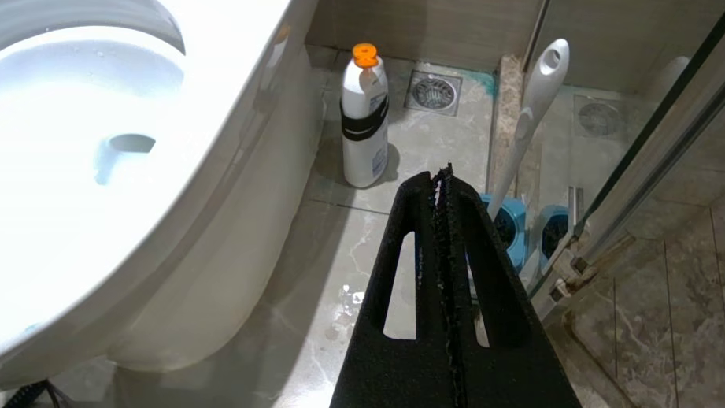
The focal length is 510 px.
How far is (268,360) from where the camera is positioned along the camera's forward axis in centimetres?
71.1

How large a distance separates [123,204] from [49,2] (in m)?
0.304

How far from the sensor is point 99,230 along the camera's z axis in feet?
1.205

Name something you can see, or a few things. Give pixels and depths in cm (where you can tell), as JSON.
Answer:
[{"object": "toilet brush", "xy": [530, 115]}, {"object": "cleaner", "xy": [364, 118], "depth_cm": 70.7}, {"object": "glass shower partition", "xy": [697, 100]}]

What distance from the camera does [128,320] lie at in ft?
1.396

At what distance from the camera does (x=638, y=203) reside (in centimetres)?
33.7

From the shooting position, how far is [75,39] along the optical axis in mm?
570

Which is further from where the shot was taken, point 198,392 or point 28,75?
point 198,392

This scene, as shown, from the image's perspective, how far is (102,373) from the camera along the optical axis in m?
0.715

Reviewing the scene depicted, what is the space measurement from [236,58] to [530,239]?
1.237 ft

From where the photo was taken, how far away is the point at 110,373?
2.346 feet

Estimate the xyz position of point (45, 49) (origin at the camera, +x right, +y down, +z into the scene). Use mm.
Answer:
(-347, -169, 567)

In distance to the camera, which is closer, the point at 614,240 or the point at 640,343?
the point at 614,240

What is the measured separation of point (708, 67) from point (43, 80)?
2.064 ft

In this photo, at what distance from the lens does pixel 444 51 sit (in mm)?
968

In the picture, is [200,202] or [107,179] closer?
[200,202]

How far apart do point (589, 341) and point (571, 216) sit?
33.6 centimetres

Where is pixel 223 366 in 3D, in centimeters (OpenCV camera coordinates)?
(-19.4, 22.5, 70.8)
